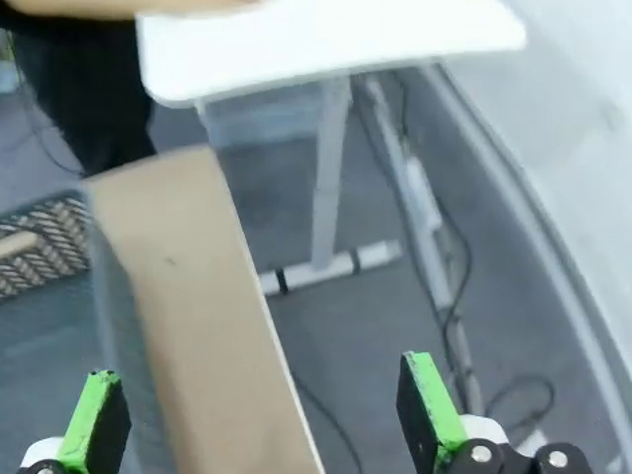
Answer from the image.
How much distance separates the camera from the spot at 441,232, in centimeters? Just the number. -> 151.6
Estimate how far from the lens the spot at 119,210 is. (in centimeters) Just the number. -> 49.4
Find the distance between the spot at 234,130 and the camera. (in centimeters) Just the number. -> 162.4
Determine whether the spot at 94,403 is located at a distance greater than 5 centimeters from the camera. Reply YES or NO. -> YES.
